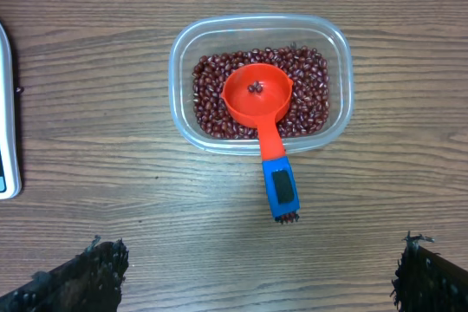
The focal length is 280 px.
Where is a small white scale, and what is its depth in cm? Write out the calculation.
Pixel: (4, 170)
Opposite edges: (6, 36), (6, 198)
Size in the image = 198 - 36 = 162 px
Physical size ≈ 16.6 cm
Depth = focal length × physical size / size in the image = 280 × 16.6 / 162 = 28.7 cm
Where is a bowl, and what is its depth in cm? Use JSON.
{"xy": [218, 35], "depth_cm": 25.1}
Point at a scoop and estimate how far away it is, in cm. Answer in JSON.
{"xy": [256, 108], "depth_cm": 26.6}
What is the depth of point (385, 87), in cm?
31.9
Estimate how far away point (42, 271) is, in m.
0.302
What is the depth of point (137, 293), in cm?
30.5
